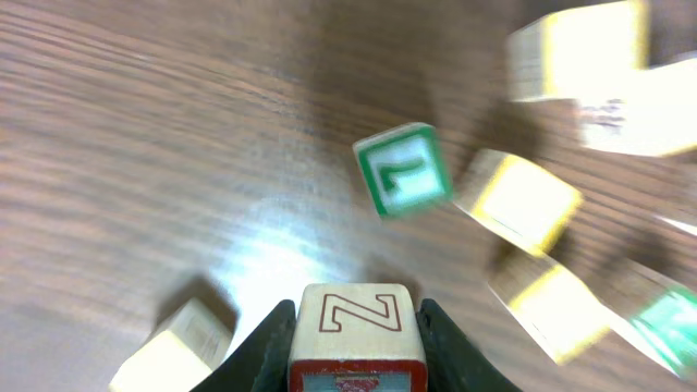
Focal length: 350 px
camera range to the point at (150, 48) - 0.151 m.
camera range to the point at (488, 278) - 0.176 m.
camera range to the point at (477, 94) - 0.158 m.
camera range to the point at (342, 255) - 0.172 m.
